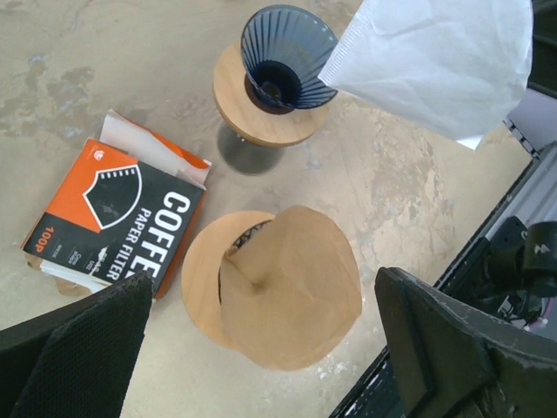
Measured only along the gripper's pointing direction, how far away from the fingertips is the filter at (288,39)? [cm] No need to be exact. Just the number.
28
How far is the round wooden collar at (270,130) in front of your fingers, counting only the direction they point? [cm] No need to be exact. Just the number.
22
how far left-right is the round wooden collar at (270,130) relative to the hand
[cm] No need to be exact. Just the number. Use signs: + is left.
1
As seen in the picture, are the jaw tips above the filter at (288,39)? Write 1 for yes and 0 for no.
0
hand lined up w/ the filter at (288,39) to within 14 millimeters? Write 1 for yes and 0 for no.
0
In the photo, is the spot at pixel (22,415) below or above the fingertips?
below
